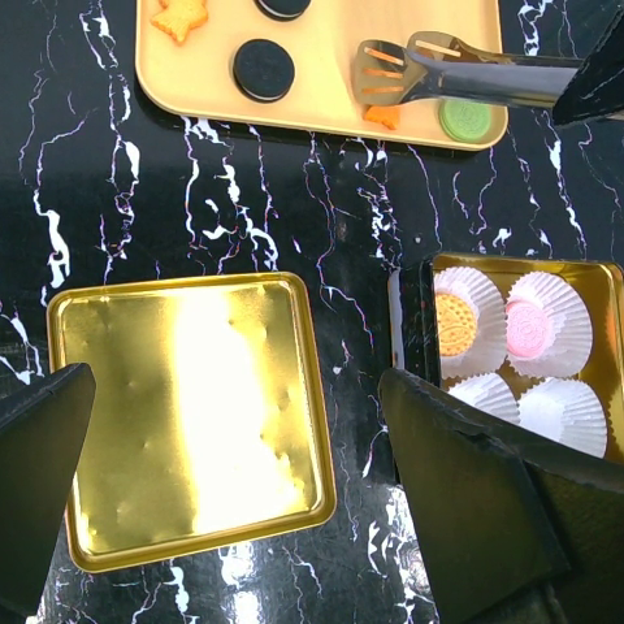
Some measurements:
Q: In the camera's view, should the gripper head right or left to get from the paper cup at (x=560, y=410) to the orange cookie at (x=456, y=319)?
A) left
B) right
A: A
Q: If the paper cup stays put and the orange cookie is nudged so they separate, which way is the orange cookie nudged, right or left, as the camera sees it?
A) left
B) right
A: A
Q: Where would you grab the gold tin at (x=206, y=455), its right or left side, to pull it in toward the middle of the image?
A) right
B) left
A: A
